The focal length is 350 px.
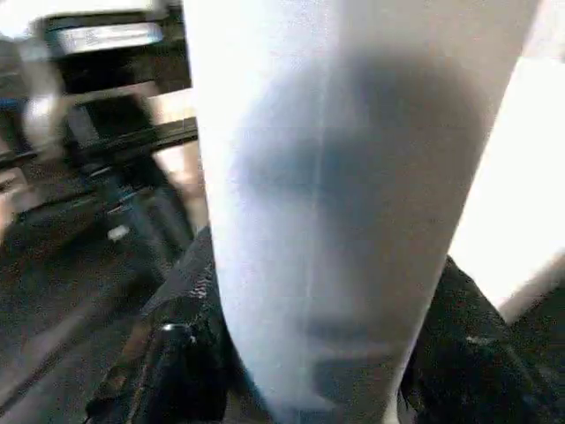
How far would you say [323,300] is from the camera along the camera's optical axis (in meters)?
0.055

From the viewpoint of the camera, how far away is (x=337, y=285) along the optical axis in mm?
53

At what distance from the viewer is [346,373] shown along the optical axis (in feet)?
0.213

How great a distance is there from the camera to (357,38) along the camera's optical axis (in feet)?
0.120

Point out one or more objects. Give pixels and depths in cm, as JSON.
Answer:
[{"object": "tube", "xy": [335, 203], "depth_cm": 4.6}]

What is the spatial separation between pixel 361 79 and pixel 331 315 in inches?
1.44

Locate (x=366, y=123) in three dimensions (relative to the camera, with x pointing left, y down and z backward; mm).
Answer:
(-10, -11, -41)

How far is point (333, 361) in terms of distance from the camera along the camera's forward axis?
0.063m

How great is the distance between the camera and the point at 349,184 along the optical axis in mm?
45

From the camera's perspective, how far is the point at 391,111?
0.040 m

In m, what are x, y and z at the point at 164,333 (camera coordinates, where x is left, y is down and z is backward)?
(0.021, 0.021, -0.061)

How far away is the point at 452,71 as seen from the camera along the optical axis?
3.8 centimetres
